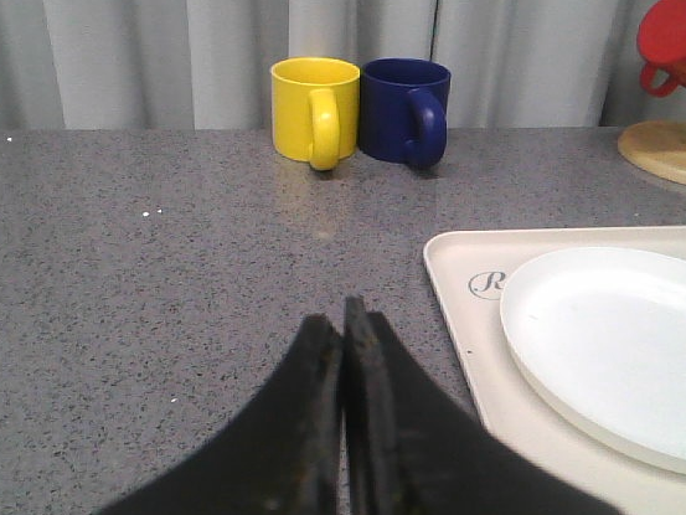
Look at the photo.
What depth does the camera see the surface at (637, 6) at?
Answer: I'd say 63.9 centimetres.
Which lies at the greater depth: the surface at (181, 196) or the surface at (189, 82)?
Answer: That would be the surface at (189, 82).
Is the surface at (453, 92) in excess of 100 centimetres from the lens? (Y/N)
Answer: N.
